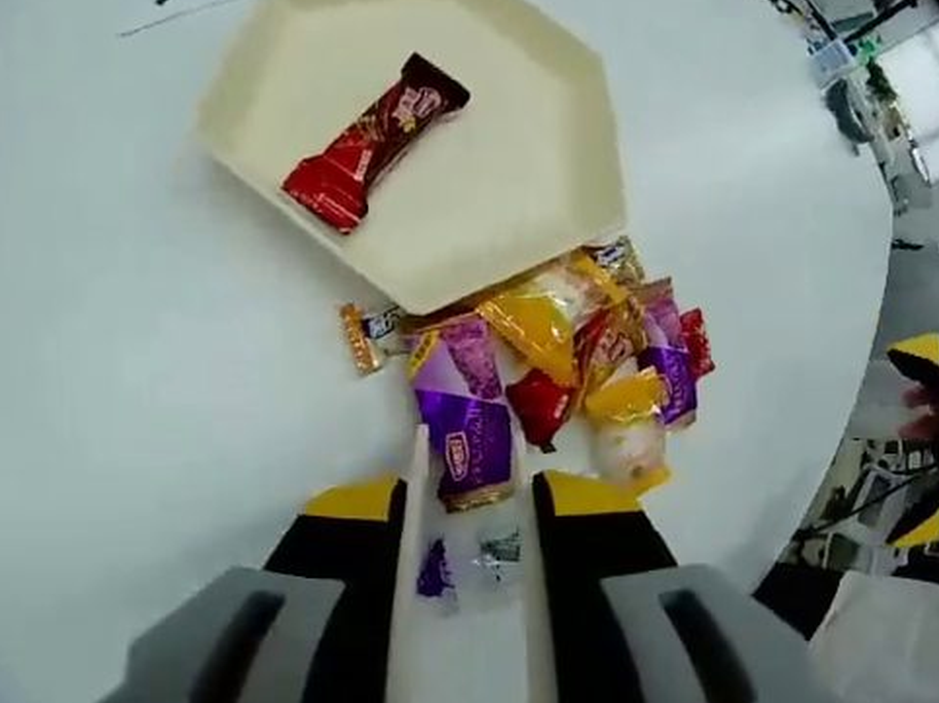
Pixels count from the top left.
Input: Which of the purple packet seen at column 454, row 376 and the cream hexagonal tray seen at column 511, row 182 is at the front, depth-wise?
Output: The closer one is the purple packet.
Input: I'm curious how wide the purple packet seen at column 454, row 376 is.
Output: I'd say 3.2 centimetres.
Input: How far from the purple packet seen at column 454, row 376 is the cream hexagonal tray seen at column 511, row 182?
Output: About 10.2 centimetres.
